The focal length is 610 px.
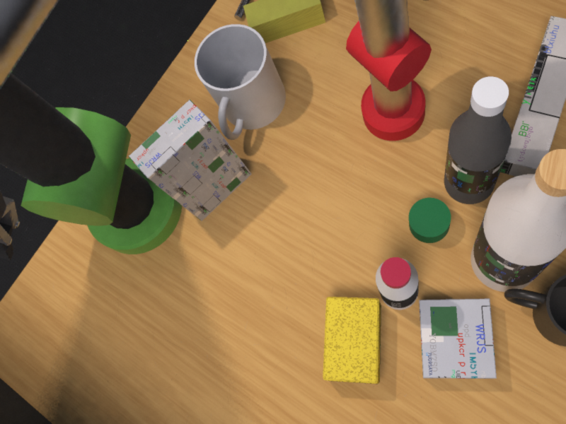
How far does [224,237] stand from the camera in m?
0.78

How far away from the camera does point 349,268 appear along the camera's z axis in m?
0.74

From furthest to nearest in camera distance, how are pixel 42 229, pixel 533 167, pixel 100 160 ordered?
pixel 42 229 > pixel 533 167 > pixel 100 160

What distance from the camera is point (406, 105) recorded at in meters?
0.72

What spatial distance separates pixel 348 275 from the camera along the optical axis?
2.414 ft

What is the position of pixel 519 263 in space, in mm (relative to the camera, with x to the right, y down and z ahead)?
(214, 46, 547)

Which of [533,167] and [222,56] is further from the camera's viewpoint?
[222,56]

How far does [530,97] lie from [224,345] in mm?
471

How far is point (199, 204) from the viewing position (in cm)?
75.9

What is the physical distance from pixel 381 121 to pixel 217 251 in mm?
264

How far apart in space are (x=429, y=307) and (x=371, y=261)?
92mm

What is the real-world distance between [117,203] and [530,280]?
46.8 centimetres

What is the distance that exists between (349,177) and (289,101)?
0.14 meters

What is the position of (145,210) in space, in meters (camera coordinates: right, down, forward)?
(-0.174, -0.002, 0.765)

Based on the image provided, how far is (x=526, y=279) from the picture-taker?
62.1 centimetres

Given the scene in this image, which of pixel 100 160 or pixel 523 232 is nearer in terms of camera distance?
pixel 523 232

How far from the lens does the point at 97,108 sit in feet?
6.51

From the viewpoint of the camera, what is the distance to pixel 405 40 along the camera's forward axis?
596 millimetres

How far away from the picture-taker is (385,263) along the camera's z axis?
0.61m

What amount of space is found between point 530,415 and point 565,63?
1.327ft

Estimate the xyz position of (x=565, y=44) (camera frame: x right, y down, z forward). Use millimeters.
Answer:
(336, -199, 720)

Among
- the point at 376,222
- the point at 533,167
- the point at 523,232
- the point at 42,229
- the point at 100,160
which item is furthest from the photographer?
the point at 42,229

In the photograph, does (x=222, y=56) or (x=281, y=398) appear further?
(x=222, y=56)
